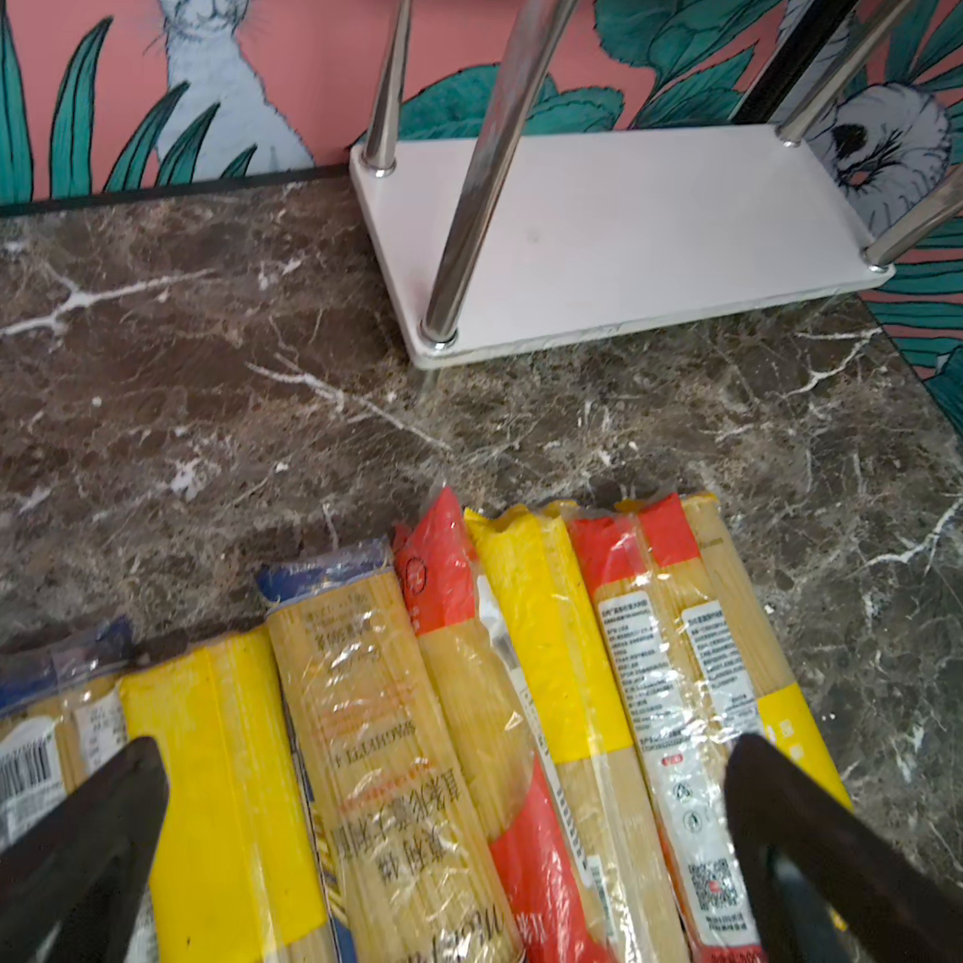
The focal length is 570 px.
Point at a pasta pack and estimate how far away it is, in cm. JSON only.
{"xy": [426, 903], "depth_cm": 27.5}
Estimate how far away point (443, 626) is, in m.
0.334
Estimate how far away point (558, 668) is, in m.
0.371
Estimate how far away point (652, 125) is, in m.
0.721
